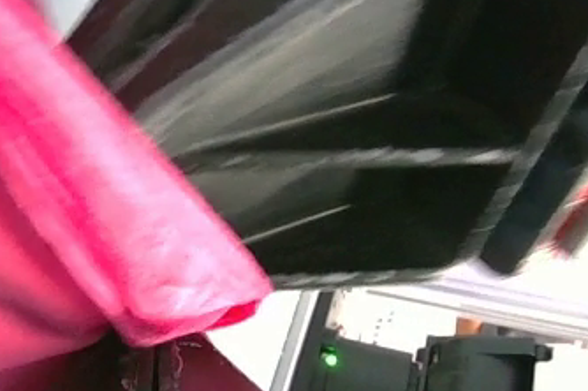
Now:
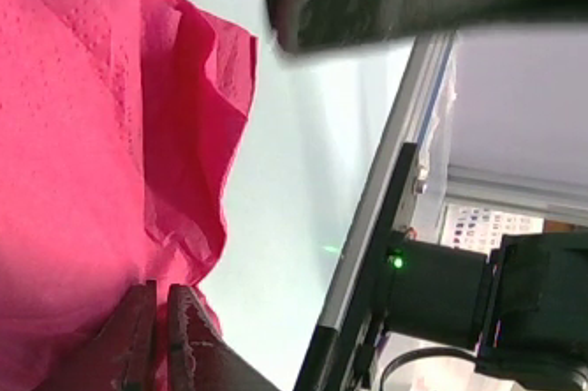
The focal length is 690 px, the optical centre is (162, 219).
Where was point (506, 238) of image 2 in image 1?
[430, 339]
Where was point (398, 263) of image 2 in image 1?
[331, 360]
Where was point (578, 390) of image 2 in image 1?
out of view
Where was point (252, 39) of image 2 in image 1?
hidden
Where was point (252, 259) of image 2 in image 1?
hidden
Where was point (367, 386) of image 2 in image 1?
out of view
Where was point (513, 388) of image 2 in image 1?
out of view
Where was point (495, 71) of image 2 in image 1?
hidden
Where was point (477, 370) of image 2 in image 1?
out of view
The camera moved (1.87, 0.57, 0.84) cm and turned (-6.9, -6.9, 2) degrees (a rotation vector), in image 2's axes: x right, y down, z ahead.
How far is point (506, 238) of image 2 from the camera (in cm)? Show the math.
Same point in image 1: (430, 339)
Lens distortion: small
Corrected for the turn = (430, 339) rotated by (6.9, 6.9, -2) degrees = (529, 248)
Disparity in x = 529 - 506 = 23 px
Pixels from centre = 529 - 162 = 367 px
Depth = (focal length * move right - pixels from centre * move ahead) / disparity = (690 * 1.87 - 367 * 0.84) / 23 = (1290.3 - 308.28) / 23 = 982.02 / 23 = 42.7 cm
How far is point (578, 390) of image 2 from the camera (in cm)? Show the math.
Same point in image 1: out of view, so can't triangulate
Depth by eye: about 35.0 cm
